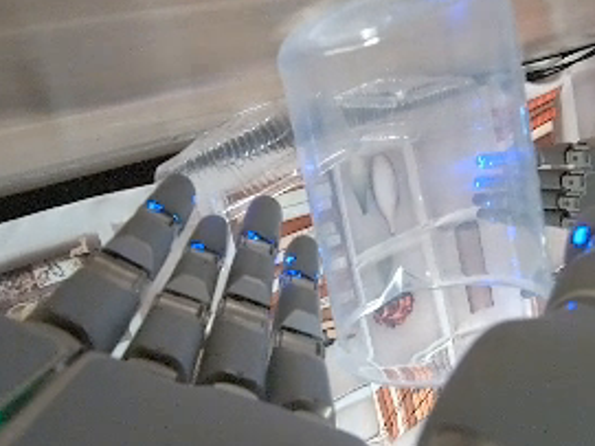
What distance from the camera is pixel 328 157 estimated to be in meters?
0.138

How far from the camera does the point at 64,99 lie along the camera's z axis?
0.516ft

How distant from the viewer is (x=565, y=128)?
97.7 cm

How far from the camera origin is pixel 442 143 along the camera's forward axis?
127 millimetres

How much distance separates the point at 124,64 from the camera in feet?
0.445

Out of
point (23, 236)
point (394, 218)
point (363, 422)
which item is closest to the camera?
point (394, 218)

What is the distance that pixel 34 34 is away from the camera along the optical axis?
0.311 ft

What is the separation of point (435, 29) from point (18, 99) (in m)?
0.113

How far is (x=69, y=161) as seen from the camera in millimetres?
386

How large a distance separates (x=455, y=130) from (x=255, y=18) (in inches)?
2.21

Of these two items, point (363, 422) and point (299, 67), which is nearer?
point (299, 67)

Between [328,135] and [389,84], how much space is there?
20 millimetres

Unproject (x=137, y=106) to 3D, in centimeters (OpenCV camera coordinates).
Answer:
(-6.5, -4.3, 20.8)

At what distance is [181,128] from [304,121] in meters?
0.237

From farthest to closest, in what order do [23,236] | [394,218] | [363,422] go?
[363,422] > [23,236] > [394,218]

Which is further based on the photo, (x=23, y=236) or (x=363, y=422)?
(x=363, y=422)

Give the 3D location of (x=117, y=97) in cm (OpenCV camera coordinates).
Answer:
(-6.2, -3.9, 17.8)

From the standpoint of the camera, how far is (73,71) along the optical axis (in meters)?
0.127

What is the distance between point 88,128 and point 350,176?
152 mm

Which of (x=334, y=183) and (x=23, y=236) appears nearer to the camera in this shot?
(x=334, y=183)

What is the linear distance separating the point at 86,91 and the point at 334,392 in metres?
0.701

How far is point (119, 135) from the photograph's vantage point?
11.77 inches

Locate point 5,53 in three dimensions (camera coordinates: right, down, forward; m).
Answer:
(-0.057, -0.030, 0.102)
